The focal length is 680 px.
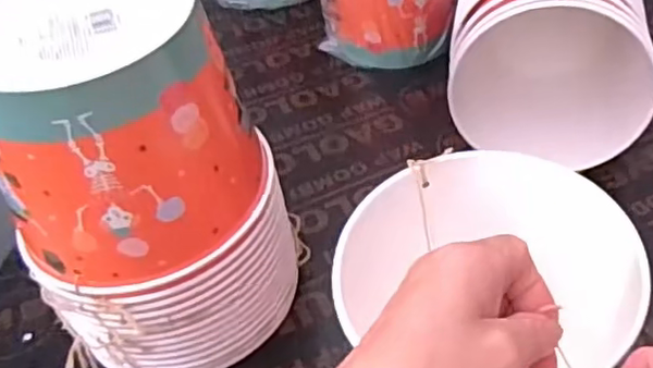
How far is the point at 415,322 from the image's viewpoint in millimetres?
267

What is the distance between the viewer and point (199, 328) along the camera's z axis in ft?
1.53

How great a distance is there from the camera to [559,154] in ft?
2.16

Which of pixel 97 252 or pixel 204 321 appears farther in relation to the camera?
pixel 204 321

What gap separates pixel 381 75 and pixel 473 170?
0.33m

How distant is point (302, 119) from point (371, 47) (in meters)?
0.10

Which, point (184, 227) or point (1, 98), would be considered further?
point (184, 227)

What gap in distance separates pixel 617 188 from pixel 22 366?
484 millimetres

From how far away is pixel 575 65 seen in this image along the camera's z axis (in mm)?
640

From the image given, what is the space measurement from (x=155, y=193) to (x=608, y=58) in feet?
1.48

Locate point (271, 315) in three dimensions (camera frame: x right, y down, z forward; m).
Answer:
(-0.038, 0.095, 0.505)

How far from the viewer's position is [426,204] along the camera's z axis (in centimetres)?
41.2

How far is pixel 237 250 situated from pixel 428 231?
4.97 inches

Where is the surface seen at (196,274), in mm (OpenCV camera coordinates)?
(-78, 56, 434)

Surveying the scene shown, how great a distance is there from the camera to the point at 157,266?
0.41 metres

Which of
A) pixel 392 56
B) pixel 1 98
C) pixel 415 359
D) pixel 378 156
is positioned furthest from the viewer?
pixel 392 56

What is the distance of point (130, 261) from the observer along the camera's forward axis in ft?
1.33

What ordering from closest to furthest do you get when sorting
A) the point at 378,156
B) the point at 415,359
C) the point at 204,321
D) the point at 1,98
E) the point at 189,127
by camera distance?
the point at 415,359 < the point at 1,98 < the point at 189,127 < the point at 204,321 < the point at 378,156

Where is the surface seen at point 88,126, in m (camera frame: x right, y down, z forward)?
(-0.113, -0.028, 0.346)

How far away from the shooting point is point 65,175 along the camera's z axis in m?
0.37

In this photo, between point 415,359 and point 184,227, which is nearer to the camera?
point 415,359

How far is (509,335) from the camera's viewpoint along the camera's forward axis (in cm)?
26.4

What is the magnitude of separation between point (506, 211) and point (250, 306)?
0.20 metres
